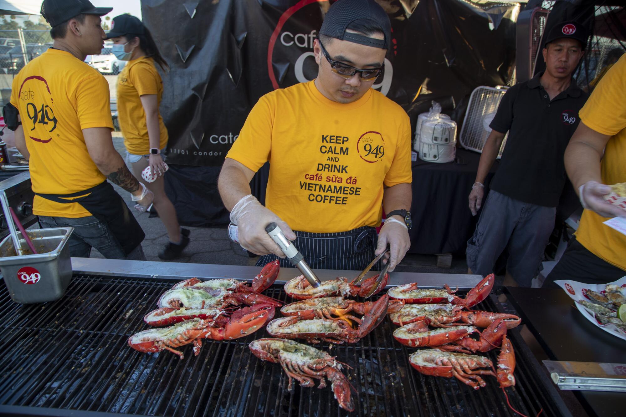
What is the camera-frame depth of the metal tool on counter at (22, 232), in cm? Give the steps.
Edges: (9, 208), (36, 253)
Actual span across the line of sight ≈ 28.0 cm
Span in the image = √((36 - 9)² + (253 - 208)²) = 52 px
Focal length ≈ 370 px
Depth = focal length × actual span / span in the image = 370 × 28.0 / 52 = 199.2 cm
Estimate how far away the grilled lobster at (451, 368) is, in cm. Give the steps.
Edges: (415, 352), (495, 375)
Actual span across the line of sight ≈ 36.5 cm
Span in the image = √((495 - 415)² + (375 - 352)²) = 83 px
Depth = focal length × actual span / span in the image = 370 × 36.5 / 83 = 162.7 cm
